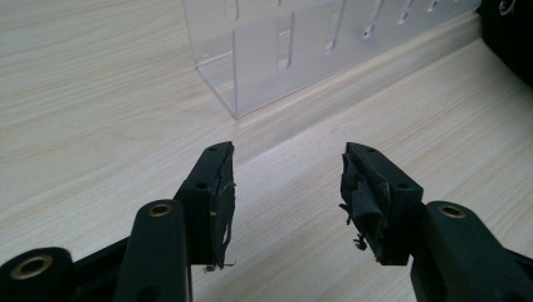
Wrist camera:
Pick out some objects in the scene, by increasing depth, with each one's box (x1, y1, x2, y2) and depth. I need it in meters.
- black plastic part: [422, 201, 533, 302], 0.062 m
- black plastic part: [113, 200, 192, 302], 0.064 m
- black plastic part: [0, 248, 74, 302], 0.064 m
- black plastic part: [410, 253, 448, 302], 0.077 m
- black plastic part: [73, 238, 129, 302], 0.077 m
- black plastic part: [173, 142, 235, 268], 0.088 m
- black plastic part: [341, 142, 424, 266], 0.093 m
- clear acrylic rack: [184, 0, 480, 117], 0.154 m

